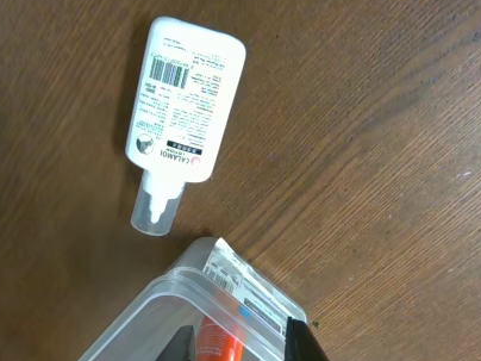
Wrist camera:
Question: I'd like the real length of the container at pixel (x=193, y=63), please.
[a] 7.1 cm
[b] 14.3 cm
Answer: b

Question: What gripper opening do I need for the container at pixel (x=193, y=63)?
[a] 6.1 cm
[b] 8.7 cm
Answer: a

